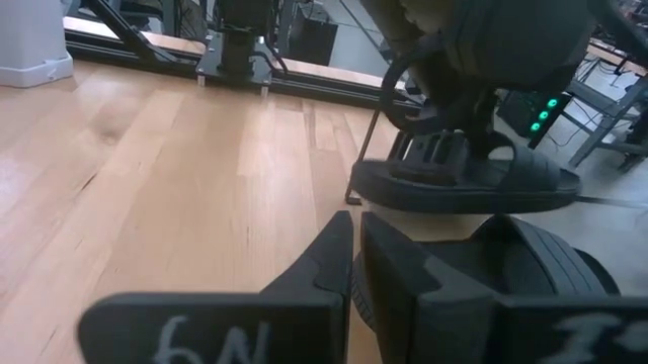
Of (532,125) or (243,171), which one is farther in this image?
(532,125)

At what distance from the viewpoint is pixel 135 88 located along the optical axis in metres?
0.491

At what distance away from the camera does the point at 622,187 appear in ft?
8.509

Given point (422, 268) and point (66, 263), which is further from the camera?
point (66, 263)

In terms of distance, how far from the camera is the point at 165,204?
33.5 centimetres

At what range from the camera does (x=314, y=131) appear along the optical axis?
51.7 centimetres

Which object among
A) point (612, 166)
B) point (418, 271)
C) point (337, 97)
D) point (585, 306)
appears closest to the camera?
point (585, 306)

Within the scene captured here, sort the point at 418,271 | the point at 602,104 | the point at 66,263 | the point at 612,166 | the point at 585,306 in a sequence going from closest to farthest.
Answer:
the point at 585,306, the point at 418,271, the point at 66,263, the point at 602,104, the point at 612,166

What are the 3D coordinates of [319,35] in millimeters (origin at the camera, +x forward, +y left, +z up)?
(2229, 25, 980)

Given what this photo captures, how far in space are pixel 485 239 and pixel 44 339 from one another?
33.8 centimetres

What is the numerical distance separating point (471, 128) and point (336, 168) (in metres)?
0.217

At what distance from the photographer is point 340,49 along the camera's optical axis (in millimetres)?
3397

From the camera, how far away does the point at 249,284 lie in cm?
28.7

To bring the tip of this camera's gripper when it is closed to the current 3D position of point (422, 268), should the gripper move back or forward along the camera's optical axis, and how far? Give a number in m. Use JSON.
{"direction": "back", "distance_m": 0.039}

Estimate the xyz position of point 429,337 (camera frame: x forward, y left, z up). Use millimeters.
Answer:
(58, -19, -27)

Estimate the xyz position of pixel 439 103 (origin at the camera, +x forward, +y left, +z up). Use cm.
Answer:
(24.9, -8.8, 5.8)

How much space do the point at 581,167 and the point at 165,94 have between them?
325.5 centimetres

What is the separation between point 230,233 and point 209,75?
32.4 cm

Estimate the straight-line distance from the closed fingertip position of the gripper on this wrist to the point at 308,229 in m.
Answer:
0.250

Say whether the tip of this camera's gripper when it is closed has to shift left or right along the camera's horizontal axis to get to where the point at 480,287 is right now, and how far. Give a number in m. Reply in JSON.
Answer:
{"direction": "right", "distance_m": 0.020}

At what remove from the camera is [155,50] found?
54.0cm

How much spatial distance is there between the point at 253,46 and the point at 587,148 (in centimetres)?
309.6

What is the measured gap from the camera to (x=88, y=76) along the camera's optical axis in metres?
0.485

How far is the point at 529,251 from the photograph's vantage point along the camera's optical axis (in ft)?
0.827

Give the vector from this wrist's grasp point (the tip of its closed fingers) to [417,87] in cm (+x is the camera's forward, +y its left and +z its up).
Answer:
(14.6, -6.2, 9.1)

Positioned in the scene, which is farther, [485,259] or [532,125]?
[532,125]

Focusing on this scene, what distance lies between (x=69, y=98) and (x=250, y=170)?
0.263 meters
